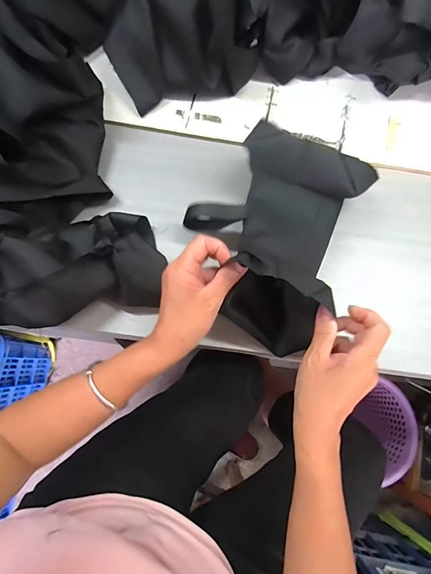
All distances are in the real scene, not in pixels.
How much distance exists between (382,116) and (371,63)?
7.3 cm

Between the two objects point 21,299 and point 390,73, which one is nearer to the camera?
point 21,299

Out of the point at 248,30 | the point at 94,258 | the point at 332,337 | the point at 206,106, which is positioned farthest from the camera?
the point at 206,106

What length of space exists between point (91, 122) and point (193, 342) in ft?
1.12

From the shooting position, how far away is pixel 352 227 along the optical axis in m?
0.47

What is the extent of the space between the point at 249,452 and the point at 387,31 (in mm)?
1059

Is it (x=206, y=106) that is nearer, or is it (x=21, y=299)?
(x=21, y=299)

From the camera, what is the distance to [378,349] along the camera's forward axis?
322 mm

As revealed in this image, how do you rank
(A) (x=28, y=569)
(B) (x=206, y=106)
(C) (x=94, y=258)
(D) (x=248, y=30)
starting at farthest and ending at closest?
(B) (x=206, y=106) > (D) (x=248, y=30) > (C) (x=94, y=258) > (A) (x=28, y=569)

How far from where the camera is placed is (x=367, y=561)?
73.6cm

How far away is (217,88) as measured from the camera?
48.0 cm

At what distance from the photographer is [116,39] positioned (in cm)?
44.3

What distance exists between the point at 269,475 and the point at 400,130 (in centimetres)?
54.1

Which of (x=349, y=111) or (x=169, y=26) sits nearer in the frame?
(x=169, y=26)

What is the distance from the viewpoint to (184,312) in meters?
0.33

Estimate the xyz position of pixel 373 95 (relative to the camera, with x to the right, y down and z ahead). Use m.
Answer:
(0.237, -0.289, 0.498)

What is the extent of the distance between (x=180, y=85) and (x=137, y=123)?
0.08m

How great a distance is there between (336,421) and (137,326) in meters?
0.26

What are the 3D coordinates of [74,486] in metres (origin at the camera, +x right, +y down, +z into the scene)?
(-0.196, 0.279, 0.459)

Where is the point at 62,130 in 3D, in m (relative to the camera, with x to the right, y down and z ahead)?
(-0.198, -0.202, 0.421)

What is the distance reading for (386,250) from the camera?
46.8cm

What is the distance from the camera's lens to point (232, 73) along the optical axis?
18.41 inches

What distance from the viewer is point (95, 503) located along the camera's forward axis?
1.286 feet
